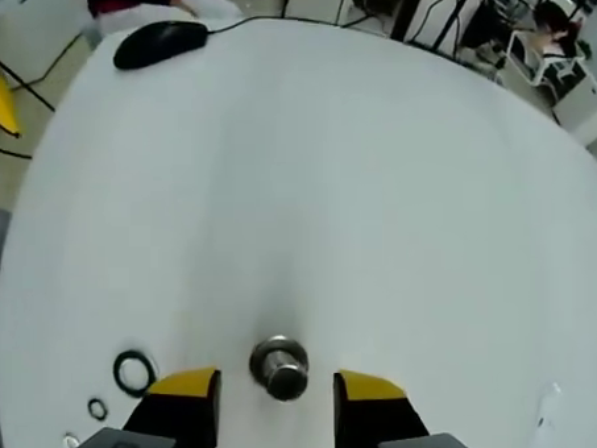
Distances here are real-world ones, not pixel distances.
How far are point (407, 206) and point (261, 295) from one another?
0.134 m

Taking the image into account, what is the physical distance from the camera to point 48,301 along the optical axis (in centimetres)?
14.8

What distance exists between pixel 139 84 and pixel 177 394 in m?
0.284

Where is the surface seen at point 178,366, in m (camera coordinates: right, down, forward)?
(-0.076, 0.092, 0.151)

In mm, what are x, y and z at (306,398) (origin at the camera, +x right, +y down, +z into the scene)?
(8, 112, 156)

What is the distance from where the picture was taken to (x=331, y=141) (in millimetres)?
226

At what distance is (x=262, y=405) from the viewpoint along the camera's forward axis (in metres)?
0.151

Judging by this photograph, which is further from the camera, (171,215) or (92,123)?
(92,123)

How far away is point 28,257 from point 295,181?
0.241 metres

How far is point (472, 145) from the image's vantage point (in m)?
0.257

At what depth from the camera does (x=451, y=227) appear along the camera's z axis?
0.216m

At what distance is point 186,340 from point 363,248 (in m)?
0.137

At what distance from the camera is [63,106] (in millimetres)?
213

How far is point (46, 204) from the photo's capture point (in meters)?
0.174

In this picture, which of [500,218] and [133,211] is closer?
[133,211]

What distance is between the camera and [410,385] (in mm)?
167

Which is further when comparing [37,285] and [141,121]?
[141,121]

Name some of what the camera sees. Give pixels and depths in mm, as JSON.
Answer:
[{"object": "large upright bolt", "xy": [281, 369], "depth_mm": 103}]
